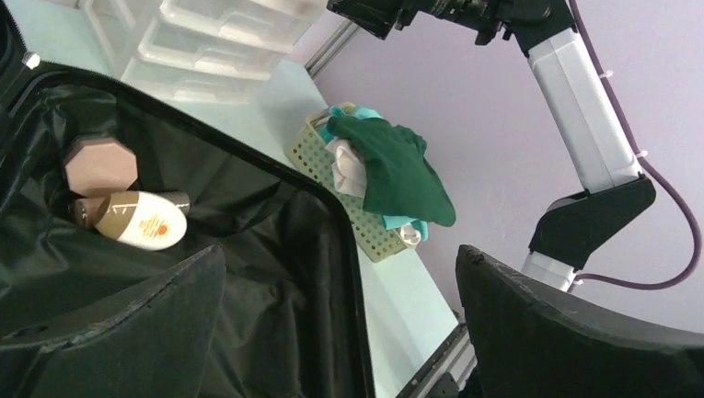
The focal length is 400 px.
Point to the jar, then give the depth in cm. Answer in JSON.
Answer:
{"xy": [99, 165], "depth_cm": 39.2}

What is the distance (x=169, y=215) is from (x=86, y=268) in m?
0.097

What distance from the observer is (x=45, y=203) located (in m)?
0.374

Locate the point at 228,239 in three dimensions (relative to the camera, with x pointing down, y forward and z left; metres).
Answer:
(0.052, 0.501, 0.158)

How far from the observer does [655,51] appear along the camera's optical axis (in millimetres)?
672

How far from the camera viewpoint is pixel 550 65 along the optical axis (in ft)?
1.445

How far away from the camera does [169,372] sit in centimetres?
10.0

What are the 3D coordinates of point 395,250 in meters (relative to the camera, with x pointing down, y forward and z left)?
(0.091, 0.700, -0.076)

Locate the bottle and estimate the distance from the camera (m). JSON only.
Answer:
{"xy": [141, 221], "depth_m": 0.397}

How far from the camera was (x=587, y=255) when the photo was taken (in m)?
0.453

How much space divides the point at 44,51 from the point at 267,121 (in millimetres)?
343

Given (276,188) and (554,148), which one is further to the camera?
(554,148)

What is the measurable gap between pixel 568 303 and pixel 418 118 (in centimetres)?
84.4

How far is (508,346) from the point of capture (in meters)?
0.102

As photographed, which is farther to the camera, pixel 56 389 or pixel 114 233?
pixel 114 233

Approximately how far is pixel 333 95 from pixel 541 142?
503 mm

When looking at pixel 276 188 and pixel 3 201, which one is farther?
pixel 276 188

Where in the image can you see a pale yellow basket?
(357, 214)

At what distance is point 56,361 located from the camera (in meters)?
0.060

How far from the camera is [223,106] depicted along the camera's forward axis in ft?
2.200
